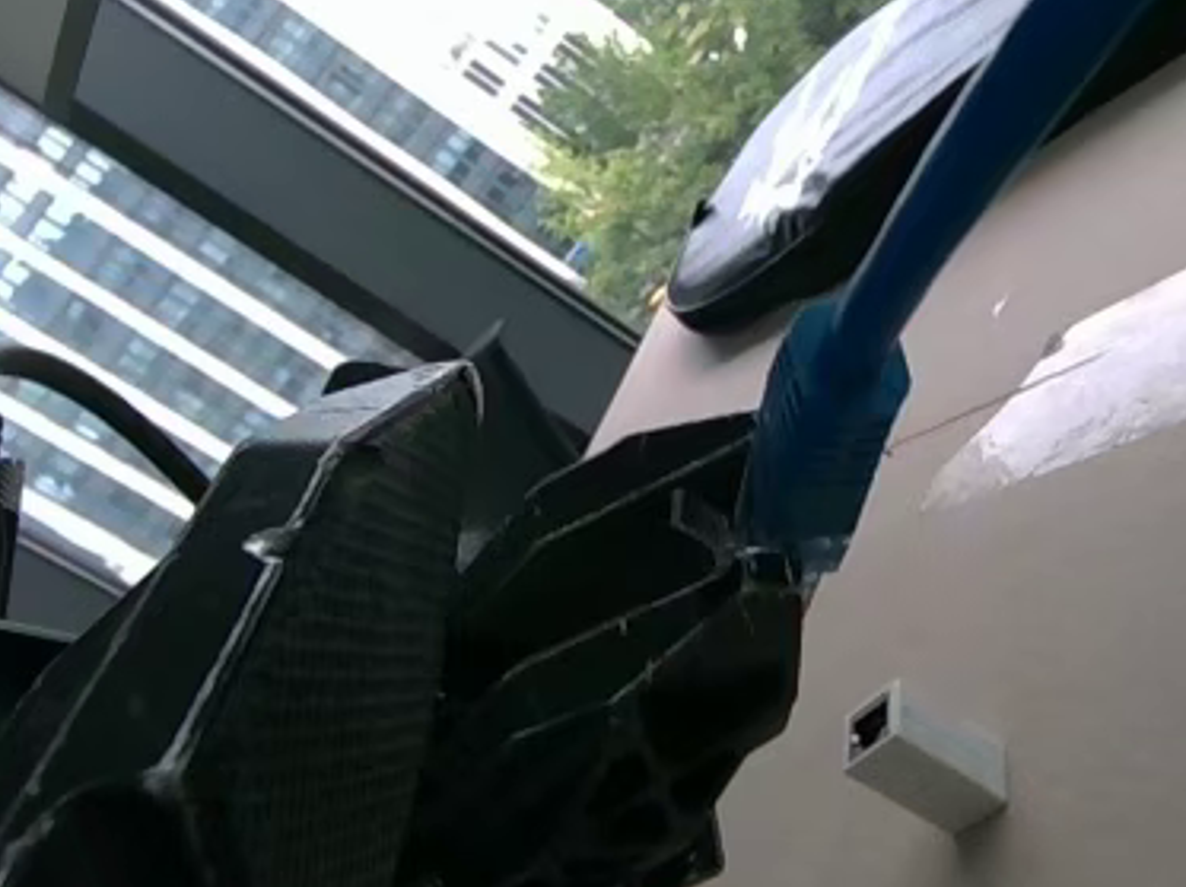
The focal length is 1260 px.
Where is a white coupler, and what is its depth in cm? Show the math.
Position in the image: (923, 758)
Endpoints: (852, 716), (1006, 806)
Apparent size = sqrt((1006 - 852)**2 + (806 - 716)**2) = 178 px
Actual size ~ 4.3 cm
Distance = focal length * actual size / apparent size = 1260 * 4.3 / 178 = 30.4 cm
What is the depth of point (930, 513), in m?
0.42
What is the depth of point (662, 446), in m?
0.14
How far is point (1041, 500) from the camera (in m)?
0.37
